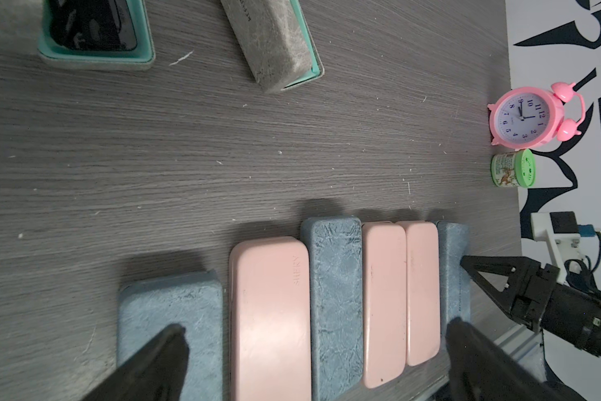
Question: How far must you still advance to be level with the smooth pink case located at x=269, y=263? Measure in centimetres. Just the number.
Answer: 11

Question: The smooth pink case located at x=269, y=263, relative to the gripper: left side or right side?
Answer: left

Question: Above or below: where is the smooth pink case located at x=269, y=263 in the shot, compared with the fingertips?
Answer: above

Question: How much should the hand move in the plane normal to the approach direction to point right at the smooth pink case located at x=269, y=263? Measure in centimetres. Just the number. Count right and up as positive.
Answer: -3, -7

